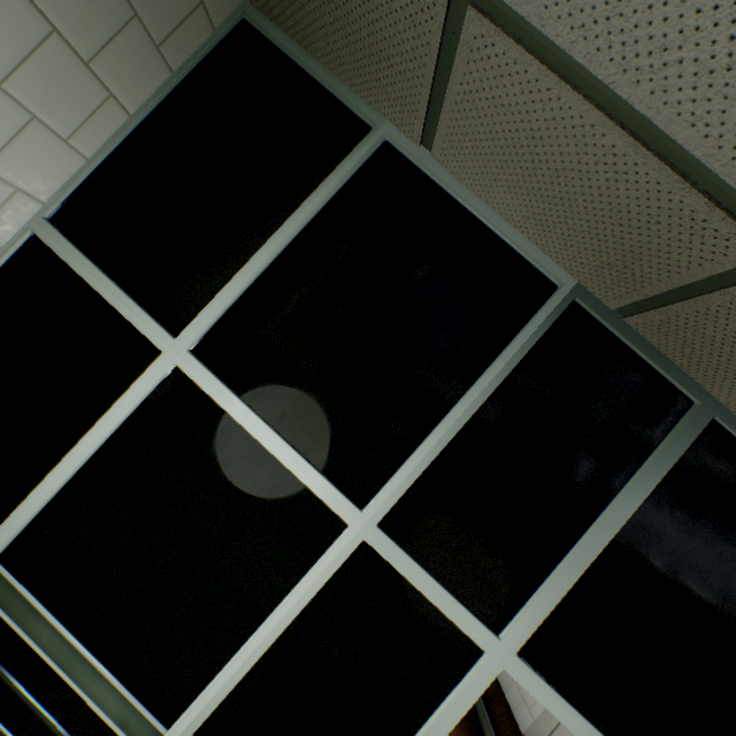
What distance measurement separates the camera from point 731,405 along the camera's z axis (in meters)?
1.38

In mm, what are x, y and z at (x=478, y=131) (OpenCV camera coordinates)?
(364, -775, 1206)

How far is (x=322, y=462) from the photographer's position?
56.9 inches

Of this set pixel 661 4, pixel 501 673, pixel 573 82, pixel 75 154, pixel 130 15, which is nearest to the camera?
pixel 661 4

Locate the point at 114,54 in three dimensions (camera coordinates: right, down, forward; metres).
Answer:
(-0.91, -1.12, 1.32)

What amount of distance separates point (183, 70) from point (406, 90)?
966 mm

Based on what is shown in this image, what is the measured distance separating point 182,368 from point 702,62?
1.65 meters

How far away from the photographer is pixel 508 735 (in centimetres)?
349

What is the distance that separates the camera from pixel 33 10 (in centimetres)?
109

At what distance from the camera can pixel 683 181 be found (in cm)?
88

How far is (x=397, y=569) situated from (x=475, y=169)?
152 centimetres

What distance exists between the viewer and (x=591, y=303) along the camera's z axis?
1.45 m

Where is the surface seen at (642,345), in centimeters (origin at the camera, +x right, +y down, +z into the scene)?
(107, -9, 144)

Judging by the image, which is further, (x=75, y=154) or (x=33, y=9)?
(x=75, y=154)

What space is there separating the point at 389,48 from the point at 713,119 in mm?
945

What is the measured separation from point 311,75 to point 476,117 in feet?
2.68

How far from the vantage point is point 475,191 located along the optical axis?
146 centimetres

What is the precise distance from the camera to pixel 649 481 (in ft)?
4.60

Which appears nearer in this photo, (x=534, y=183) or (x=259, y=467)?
(x=534, y=183)

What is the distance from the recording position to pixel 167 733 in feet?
4.47

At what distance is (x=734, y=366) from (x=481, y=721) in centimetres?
481

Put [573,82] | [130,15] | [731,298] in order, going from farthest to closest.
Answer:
[130,15], [731,298], [573,82]

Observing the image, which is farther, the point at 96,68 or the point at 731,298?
the point at 96,68
